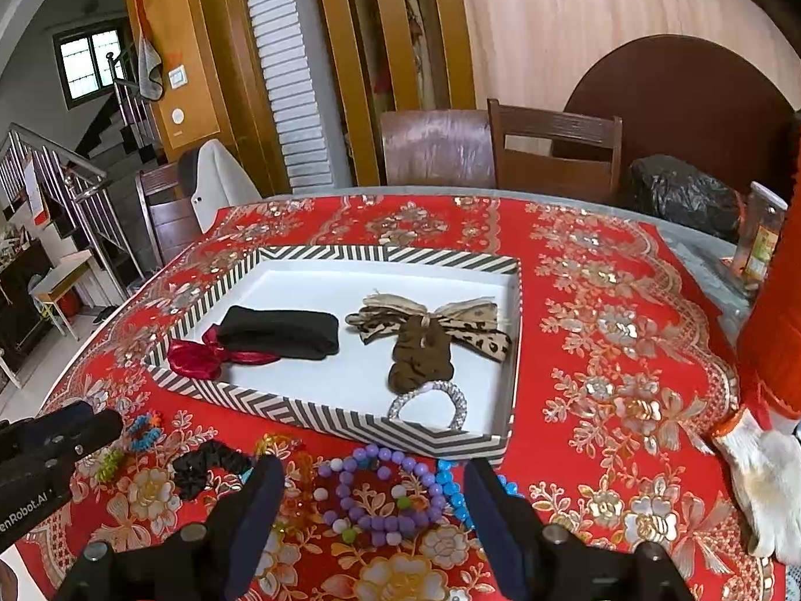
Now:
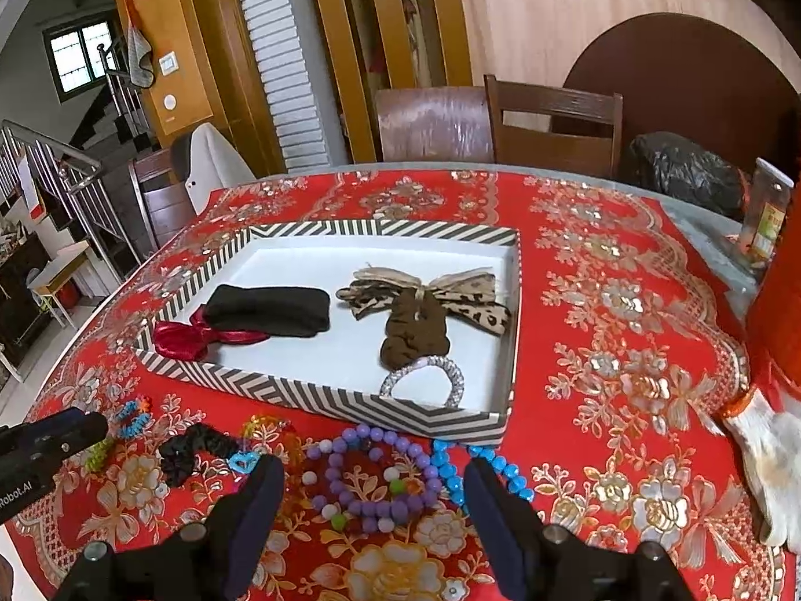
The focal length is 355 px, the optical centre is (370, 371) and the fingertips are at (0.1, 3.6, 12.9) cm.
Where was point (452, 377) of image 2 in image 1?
[456, 401]
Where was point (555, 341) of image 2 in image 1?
[552, 366]
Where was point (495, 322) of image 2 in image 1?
[496, 349]
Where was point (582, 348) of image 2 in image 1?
[579, 373]
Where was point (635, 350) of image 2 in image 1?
[628, 375]
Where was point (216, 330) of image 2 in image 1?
[228, 350]
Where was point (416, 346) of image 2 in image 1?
[422, 372]
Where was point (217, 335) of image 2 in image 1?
[229, 355]
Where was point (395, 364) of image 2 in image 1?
[402, 388]
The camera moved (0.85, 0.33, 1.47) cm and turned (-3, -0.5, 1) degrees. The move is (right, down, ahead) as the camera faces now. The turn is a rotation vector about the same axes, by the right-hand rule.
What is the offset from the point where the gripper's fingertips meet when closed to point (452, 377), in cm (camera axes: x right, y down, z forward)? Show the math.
Match in image 1: (456, 401)
Lens distortion: small
With the camera's turn undone = (456, 401) rotated by (3, 0.5, -1) degrees = (459, 381)
Disparity in x = 459 − 452 = 7 px, too small to triangulate
Depth by eye ≈ 24.2 cm
Right of the camera = (x − centre x) × depth ÷ focal length = (452 − 370) × 24.2 ÷ 355 = 5.6 cm
Down from the camera = (y − centre y) × depth ÷ focal length = (377 − 371) × 24.2 ÷ 355 = 0.4 cm
Offset = (right, down, depth) − fingertips = (5.6, 0.4, 24.2) − (0.1, 3.6, 12.9) = (5.5, -3.2, 11.3) cm
Between the fingers? no
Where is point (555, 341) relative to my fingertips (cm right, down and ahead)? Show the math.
Match in image 1: (552, 366)
Lens distortion: too large to triangulate
Depth by eye ≈ 26.0 cm
Right of the camera ≈ 15.0 cm
Down from the camera ≈ -2.4 cm
Offset = (right, down, depth) − fingertips = (15.0, -2.4, 26.0) − (0.1, 3.6, 12.9) = (14.9, -6.0, 13.1) cm
Between the fingers? no
